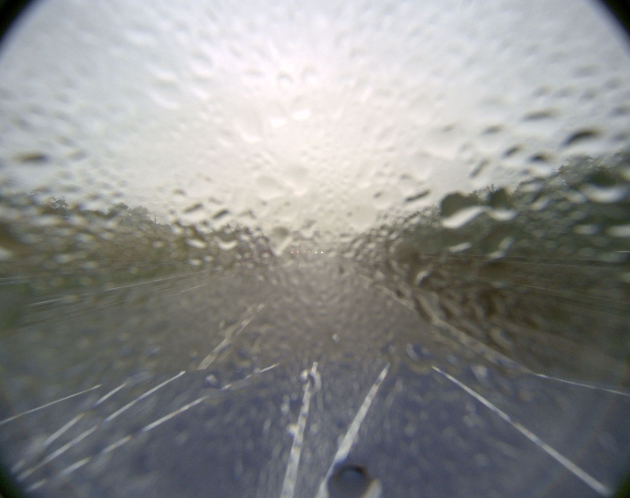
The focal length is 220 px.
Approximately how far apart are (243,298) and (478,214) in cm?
5216

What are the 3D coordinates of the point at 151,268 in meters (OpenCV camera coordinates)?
(-12.22, 1.27, 16.39)

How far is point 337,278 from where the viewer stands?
441 inches

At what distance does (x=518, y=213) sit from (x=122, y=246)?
49.5m

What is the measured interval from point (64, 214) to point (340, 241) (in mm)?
107177

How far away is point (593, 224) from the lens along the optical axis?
23860mm

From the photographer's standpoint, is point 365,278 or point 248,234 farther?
point 248,234

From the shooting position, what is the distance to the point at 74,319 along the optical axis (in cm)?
568

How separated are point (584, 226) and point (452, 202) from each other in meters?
32.5

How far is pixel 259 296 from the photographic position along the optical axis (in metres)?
7.97

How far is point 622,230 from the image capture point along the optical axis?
21.4 metres

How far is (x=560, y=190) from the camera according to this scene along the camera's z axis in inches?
1161

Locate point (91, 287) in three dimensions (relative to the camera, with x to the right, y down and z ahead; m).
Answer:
(-12.01, 1.94, 11.84)

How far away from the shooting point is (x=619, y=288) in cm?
305

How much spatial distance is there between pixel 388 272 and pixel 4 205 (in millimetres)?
96028

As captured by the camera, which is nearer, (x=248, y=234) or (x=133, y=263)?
(x=133, y=263)

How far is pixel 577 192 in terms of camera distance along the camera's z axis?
26.9 metres

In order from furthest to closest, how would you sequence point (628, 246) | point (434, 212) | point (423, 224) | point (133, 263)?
point (423, 224), point (434, 212), point (628, 246), point (133, 263)

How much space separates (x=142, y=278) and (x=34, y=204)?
280 ft

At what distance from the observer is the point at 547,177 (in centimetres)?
2887

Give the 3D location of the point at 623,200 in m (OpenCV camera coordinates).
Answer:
(31.79, -5.23, 22.91)

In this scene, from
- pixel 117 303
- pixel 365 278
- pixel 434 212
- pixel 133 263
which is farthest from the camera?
pixel 434 212

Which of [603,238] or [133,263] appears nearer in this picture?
[133,263]
